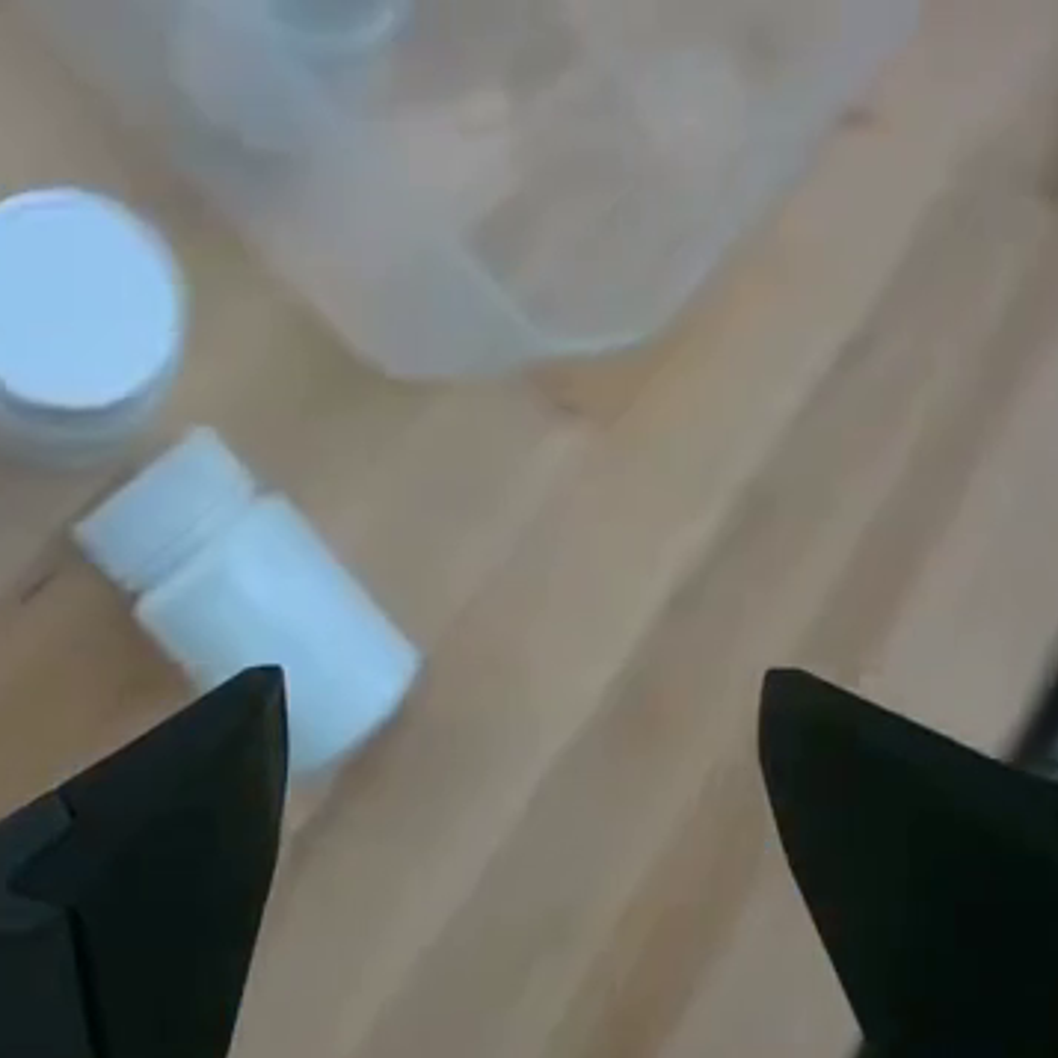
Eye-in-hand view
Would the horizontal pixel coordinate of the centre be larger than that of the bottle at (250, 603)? Yes.
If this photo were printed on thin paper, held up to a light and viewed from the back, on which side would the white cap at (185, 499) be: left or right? Right.
